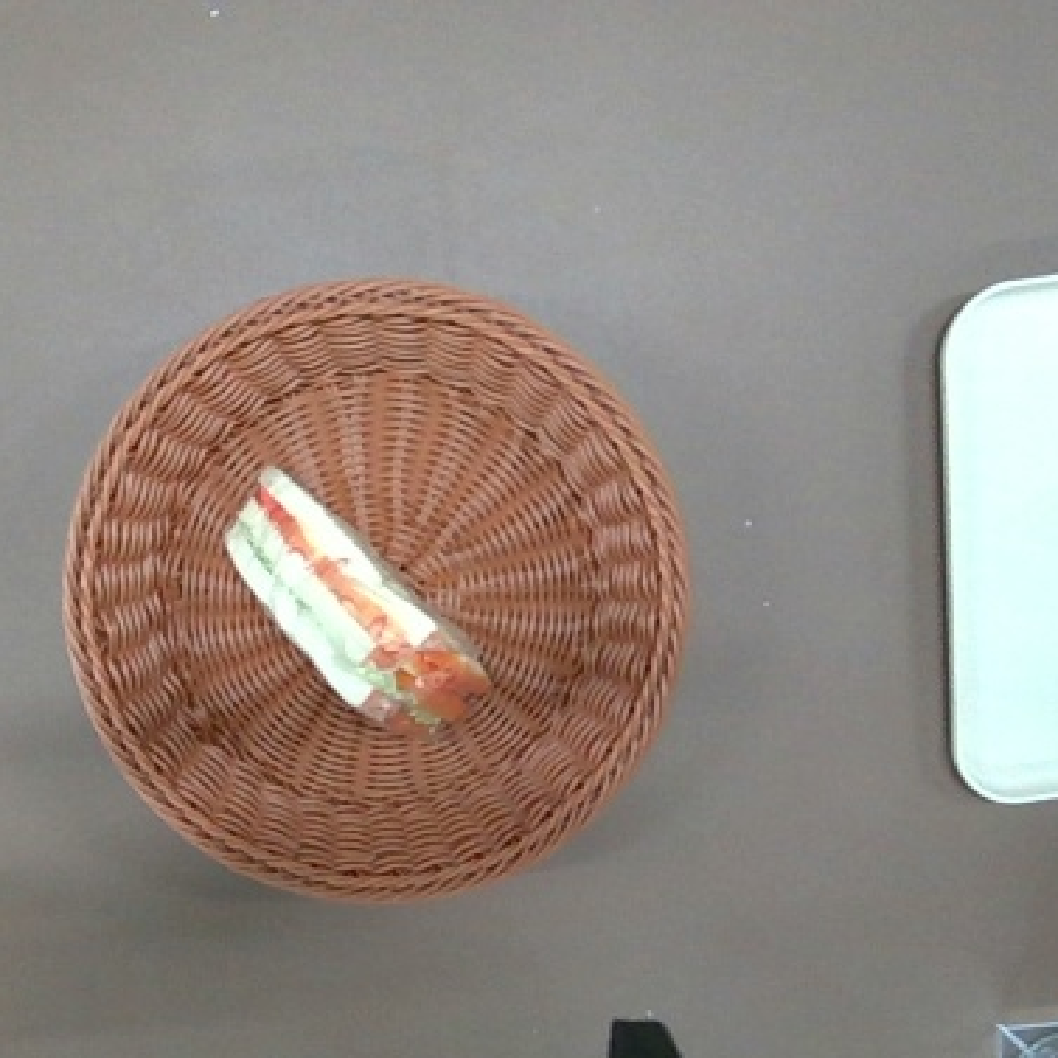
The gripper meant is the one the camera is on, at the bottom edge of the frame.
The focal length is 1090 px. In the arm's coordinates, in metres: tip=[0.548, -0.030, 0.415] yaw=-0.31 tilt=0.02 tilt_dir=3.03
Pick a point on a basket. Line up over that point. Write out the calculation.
Basket: pixel (175, 559)
Where the gripper would land: (360, 696)
Offset right in the image ≈ -0.098 m
Offset up in the image ≈ 0.050 m
Image right, in the arm's axes = (cos(yaw), sin(yaw)) = (cos(-0.31), sin(-0.31)) = (0.952, -0.305)
Image up, in the arm's axes = (-sin(yaw), cos(yaw)) = (0.305, 0.952)
Move = offset right × image right + offset up × image up = -0.098 × (0.952, -0.305) + 0.050 × (0.305, 0.952) = (-0.078, 0.077) m
Goal = tip + move = (0.548, -0.030) + (-0.078, 0.077) = (0.470, 0.047) m
Distance to move = √((-0.078)² + 0.077²) = 0.110 m
Lined up before moving (within 0.02 m)? 0.110 ≥ 0.02, so no
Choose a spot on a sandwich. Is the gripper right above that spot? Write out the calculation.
Sandwich: pixel (355, 601)
Where the gripper would land: (360, 696)
Offset right in the image ≈ -0.003 m
Offset up in the image ≈ 0.037 m
Image right, in the arm's axes = (cos(yaw), sin(yaw)) = (cos(-0.31), sin(-0.31)) = (0.952, -0.305)
Image up, in the arm's axes = (-sin(yaw), cos(yaw)) = (0.305, 0.952)
Move = offset right × image right + offset up × image up = -0.003 × (0.952, -0.305) + 0.037 × (0.305, 0.952) = (0.008, 0.036) m
Goal = tip + move = (0.548, -0.030) + (0.008, 0.036) = (0.556, 0.006) m
Distance to move = √(0.008² + 0.036²) = 0.037 m
Lined up (within 0.02 m)? 0.037 ≥ 0.02, so no
